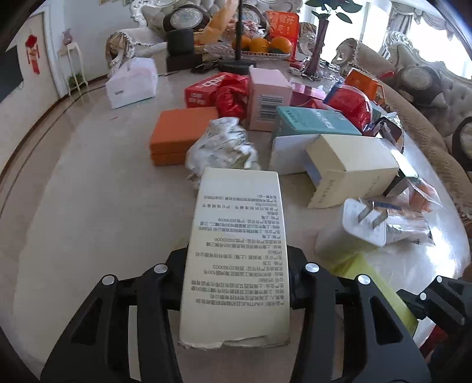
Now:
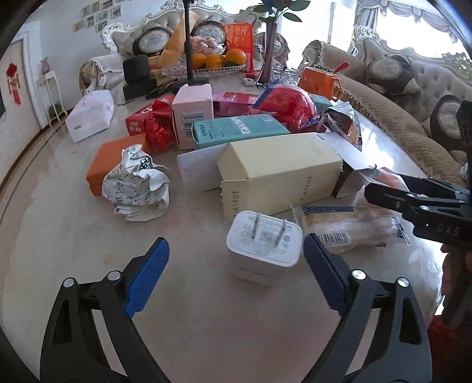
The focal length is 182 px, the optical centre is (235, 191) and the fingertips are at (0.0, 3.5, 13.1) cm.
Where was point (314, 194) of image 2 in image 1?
[374, 191]
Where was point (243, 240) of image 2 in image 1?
[353, 223]
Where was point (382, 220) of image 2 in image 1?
[419, 222]
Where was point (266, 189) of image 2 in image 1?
[352, 182]
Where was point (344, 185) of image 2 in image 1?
[394, 188]
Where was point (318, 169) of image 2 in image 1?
[384, 171]
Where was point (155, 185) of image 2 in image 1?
[249, 163]
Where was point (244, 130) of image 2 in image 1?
[328, 124]
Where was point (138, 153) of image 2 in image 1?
[234, 127]
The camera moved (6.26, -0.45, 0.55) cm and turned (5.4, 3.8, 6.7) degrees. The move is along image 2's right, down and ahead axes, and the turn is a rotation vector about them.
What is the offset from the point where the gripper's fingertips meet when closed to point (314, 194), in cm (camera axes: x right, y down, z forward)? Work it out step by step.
Same point in image 1: (374, 191)
Lens distortion: too large to triangulate
Estimated depth ~ 14.9 cm
Right of the camera ~ 7.0 cm
Down from the camera ~ 0.3 cm
From the fingertips = (right, down, depth) - fingertips = (7.0, 0.3, 14.9) - (0.0, 3.5, 13.1) = (7.0, -3.2, 1.8) cm
Would the fingertips close on that exact spot? no
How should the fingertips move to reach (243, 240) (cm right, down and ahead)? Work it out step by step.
Same point in image 1: (353, 223)
Lens distortion: too large to triangulate
Estimated depth ~ 8.7 cm
Right of the camera = (x - centre x) * depth / focal length = (243 - 235) * 8.7 / 182 = 0.4 cm
Down from the camera = (y - centre y) * depth / focal length = (240 - 191) * 8.7 / 182 = 2.3 cm
From the fingertips = (right, down, depth) - fingertips = (0.4, 2.3, 8.7) - (0.0, 3.5, 13.1) = (0.4, -1.2, -4.4) cm
Would the fingertips close on that exact spot? no
